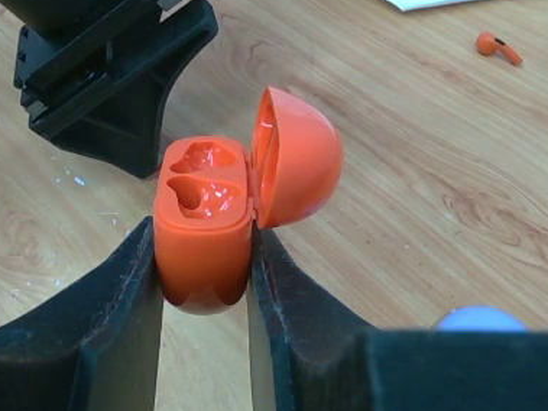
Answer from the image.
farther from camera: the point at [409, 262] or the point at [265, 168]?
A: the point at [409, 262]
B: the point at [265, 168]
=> A
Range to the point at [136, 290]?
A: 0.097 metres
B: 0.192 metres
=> A
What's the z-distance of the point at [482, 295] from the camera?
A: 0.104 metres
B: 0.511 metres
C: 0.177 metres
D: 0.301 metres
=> D
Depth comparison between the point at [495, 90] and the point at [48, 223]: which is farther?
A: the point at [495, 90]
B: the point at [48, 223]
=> A
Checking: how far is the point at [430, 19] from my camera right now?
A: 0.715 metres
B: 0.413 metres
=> B
